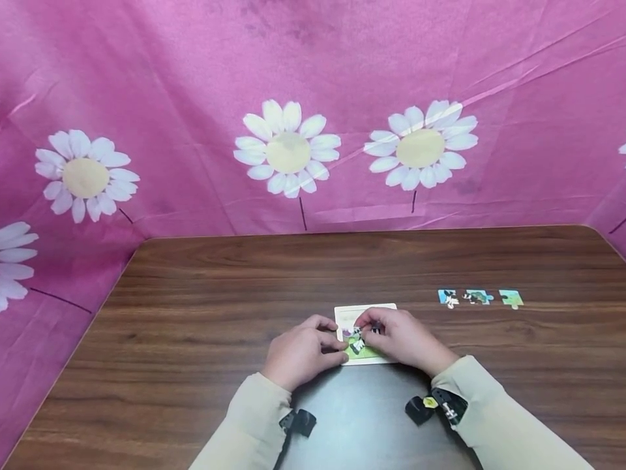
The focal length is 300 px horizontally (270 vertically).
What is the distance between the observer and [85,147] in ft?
1.679

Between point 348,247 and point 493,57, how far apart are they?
421 mm

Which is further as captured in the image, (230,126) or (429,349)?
(230,126)

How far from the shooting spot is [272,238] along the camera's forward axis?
694 millimetres

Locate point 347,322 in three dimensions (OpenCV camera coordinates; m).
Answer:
(0.060, 0.170, 0.525)

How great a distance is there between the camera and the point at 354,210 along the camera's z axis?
2.023 feet

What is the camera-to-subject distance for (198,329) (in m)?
0.530

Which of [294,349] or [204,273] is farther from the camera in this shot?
[204,273]

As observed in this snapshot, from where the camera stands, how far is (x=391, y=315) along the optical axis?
0.443 metres

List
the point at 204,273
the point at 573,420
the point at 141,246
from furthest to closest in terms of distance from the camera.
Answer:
the point at 141,246, the point at 204,273, the point at 573,420

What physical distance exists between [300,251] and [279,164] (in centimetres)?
22.0

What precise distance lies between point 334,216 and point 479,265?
0.986 feet

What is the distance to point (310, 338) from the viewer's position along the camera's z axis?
1.394 ft

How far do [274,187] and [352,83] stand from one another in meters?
0.229

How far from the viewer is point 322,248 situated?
0.661 meters

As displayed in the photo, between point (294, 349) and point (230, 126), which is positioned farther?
point (230, 126)

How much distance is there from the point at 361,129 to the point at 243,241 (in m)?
0.372

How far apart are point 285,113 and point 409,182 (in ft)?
0.892

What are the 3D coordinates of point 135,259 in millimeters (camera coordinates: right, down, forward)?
(-394, 60, 663)

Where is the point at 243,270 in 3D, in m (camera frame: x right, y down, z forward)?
(-0.146, 0.082, 0.626)

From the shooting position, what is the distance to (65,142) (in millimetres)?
484

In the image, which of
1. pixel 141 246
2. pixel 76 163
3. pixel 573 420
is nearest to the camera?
pixel 573 420

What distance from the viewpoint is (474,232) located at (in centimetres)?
65.2
